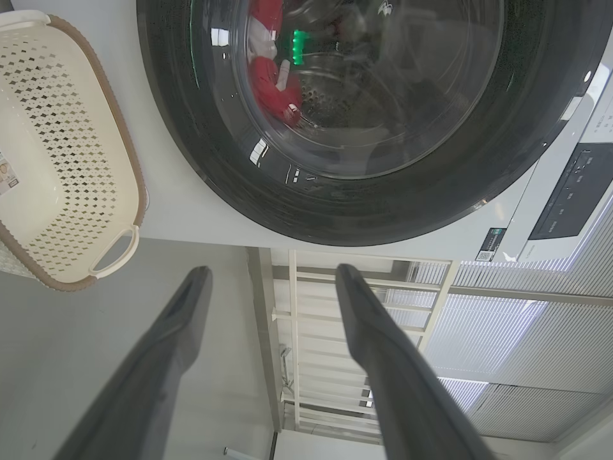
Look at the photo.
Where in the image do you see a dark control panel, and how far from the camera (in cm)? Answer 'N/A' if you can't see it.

<580, 189>, 40.7 centimeters

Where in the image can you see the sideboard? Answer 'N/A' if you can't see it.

N/A

